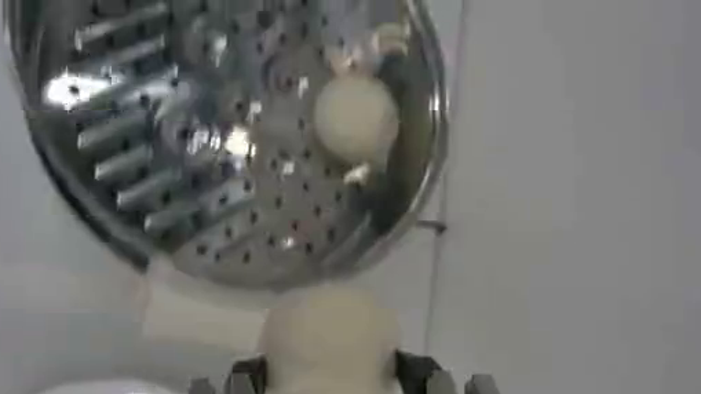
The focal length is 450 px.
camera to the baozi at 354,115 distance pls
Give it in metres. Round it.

0.36 m

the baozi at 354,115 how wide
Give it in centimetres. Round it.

7 cm

